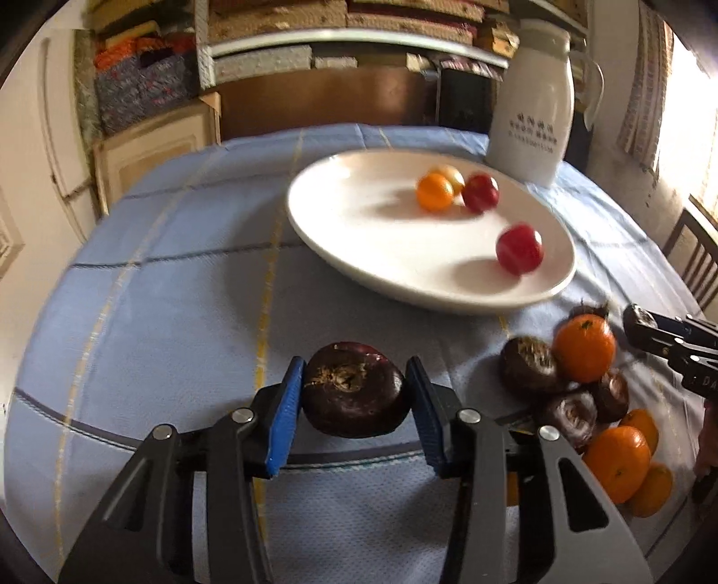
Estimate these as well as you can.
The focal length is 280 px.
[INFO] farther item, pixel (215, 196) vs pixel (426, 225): Pixel (215, 196).
